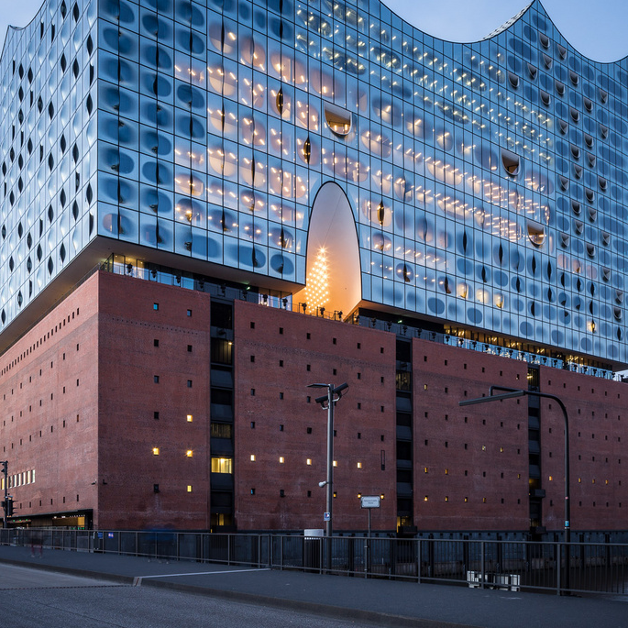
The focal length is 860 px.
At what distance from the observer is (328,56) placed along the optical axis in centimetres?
7365

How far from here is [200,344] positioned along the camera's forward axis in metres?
61.5

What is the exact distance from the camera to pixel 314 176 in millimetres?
70929

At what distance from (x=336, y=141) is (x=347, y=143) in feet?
4.53

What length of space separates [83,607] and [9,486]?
66.1 meters

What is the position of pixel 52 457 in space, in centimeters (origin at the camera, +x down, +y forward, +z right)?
(1070, 6515, -1965)

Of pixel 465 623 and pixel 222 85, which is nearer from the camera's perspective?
pixel 465 623

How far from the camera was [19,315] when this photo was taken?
76798 mm

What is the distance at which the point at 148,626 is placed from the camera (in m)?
14.2

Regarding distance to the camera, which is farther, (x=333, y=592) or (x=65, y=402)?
(x=65, y=402)

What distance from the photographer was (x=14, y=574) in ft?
96.8

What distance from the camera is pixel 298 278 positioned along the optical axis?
2673 inches

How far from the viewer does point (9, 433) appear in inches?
3133

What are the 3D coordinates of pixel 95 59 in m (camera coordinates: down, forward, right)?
(-17.60, 57.97, -15.08)

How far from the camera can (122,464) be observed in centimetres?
5672

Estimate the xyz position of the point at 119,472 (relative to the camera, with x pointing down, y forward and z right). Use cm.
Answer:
(1025, 5651, -1264)

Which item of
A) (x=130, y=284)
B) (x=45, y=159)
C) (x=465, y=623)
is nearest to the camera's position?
(x=465, y=623)

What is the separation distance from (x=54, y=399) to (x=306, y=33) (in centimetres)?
3648

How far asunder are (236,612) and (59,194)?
53755mm

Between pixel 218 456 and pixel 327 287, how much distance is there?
1814cm

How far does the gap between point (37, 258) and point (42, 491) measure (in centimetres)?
1878

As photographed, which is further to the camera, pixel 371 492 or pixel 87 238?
pixel 371 492

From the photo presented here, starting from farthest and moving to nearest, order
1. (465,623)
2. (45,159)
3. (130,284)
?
1. (45,159)
2. (130,284)
3. (465,623)
